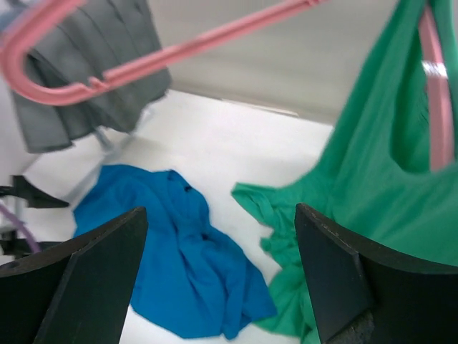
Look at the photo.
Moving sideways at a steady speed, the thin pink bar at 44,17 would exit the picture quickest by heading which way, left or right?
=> Left.
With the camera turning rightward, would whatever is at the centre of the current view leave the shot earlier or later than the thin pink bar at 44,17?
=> Later.
